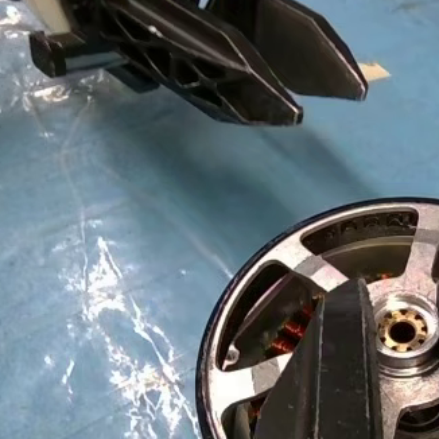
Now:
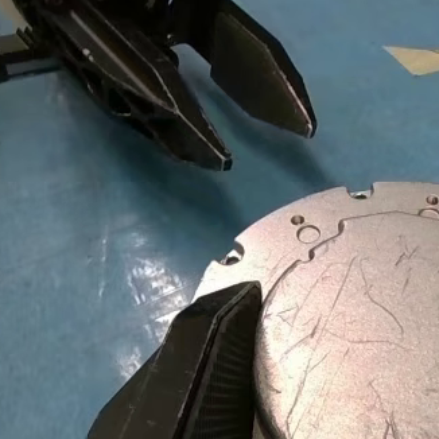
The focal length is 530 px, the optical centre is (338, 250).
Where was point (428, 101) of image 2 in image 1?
[362, 107]
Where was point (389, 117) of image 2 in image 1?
[329, 120]
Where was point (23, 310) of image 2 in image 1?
[12, 284]
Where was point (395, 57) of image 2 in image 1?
hidden
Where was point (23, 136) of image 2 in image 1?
out of view
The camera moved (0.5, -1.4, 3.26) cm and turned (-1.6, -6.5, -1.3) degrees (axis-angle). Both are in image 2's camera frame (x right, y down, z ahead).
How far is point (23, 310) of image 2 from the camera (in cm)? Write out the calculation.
In image 1: (12, 284)
Lens distortion: small
With the camera's turn undone = (12, 284) rotated by (1.6, 6.5, 1.3) degrees = (90, 261)
Parallax in x = 90 − 23 = 67 px
Pixels from centre = 90 − 338 = -248 px
Depth = (focal length × move right − pixels from centre × move ahead) ÷ parallax = (530 × 0.5 − (-248) × 3.26) ÷ 67 = (265 − (-808.48)) ÷ 67 = 1073.48 ÷ 67 = 16.0 cm
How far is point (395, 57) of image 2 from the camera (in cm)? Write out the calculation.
In image 1: hidden, so can't triangulate
Depth by eye ≈ 24.5 cm
